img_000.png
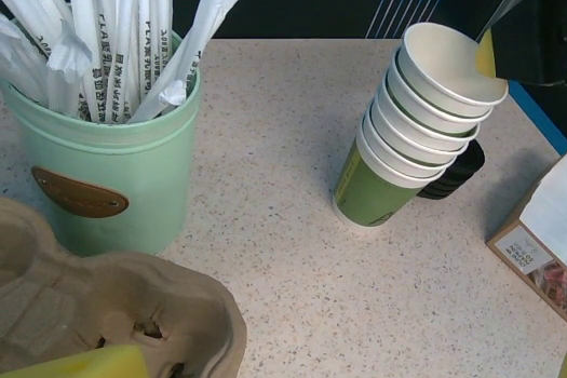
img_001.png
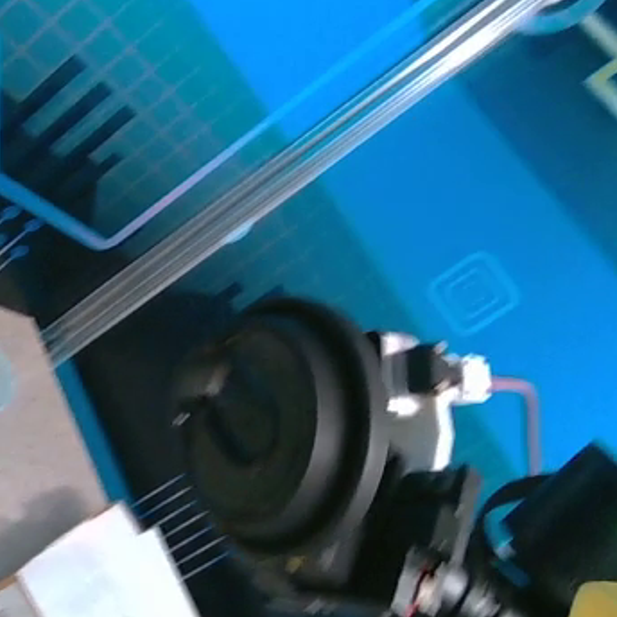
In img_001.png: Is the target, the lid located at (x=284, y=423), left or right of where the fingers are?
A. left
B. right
B.
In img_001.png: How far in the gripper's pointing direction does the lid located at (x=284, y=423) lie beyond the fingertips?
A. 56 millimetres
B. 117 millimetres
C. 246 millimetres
B.
